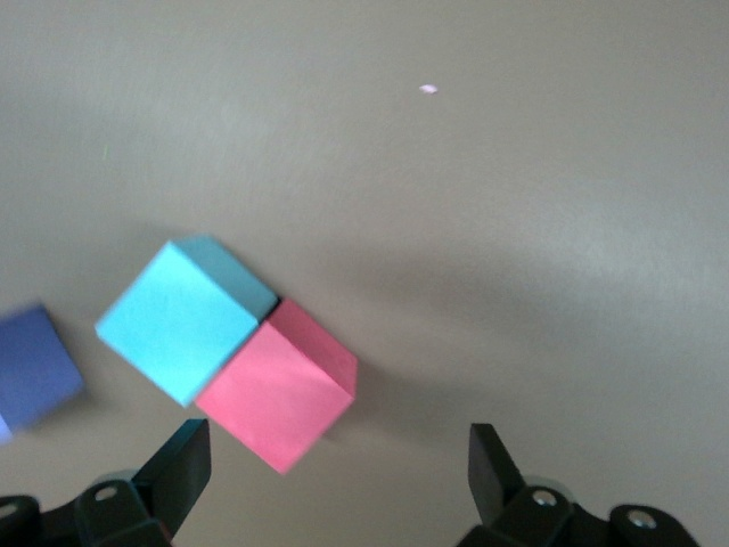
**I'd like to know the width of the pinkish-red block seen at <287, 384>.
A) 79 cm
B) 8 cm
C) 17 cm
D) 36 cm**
B

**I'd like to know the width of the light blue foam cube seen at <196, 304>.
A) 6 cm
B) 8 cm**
B

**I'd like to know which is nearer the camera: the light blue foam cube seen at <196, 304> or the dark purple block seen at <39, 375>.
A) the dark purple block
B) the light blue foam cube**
B

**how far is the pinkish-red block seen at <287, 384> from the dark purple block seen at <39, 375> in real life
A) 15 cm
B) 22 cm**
A

